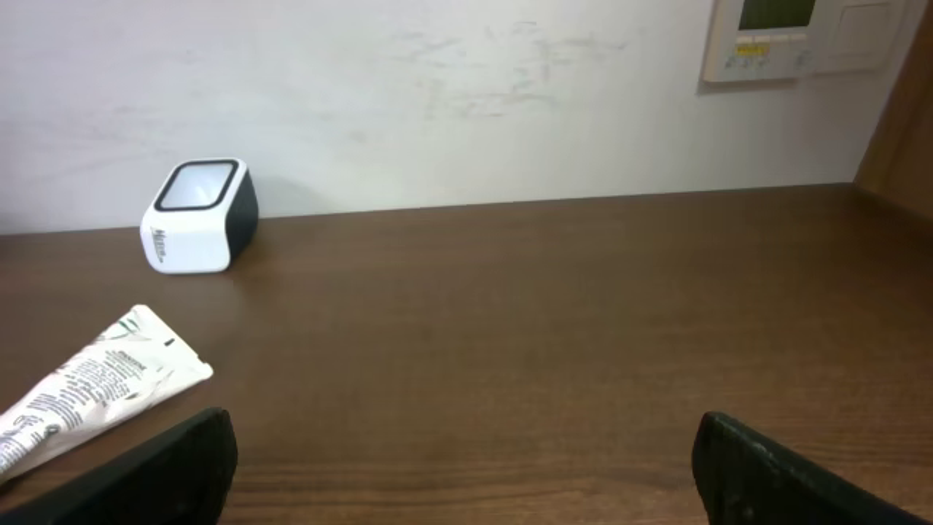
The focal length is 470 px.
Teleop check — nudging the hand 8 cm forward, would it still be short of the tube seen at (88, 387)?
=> Yes.
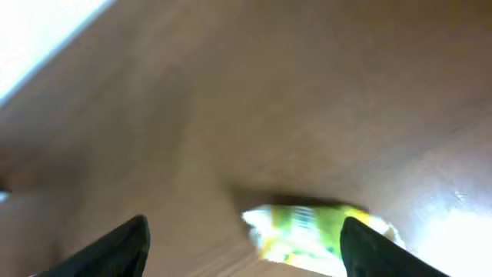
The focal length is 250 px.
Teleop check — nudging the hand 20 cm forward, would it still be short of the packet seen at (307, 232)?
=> No.
